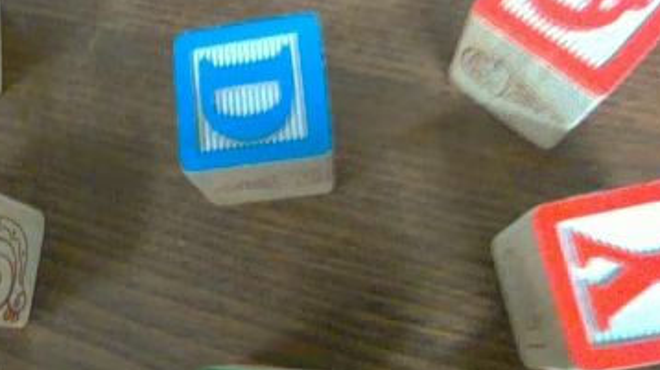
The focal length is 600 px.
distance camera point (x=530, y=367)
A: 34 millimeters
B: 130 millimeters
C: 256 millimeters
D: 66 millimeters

B

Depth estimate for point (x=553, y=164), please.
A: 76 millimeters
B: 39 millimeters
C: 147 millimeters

C

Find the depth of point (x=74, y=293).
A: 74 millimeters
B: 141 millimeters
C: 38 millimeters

B

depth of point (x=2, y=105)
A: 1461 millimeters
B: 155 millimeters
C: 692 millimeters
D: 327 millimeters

B

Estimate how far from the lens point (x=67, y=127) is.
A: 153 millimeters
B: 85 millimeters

A

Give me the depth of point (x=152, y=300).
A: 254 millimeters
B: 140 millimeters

B

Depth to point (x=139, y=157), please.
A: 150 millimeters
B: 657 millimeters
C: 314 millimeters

A

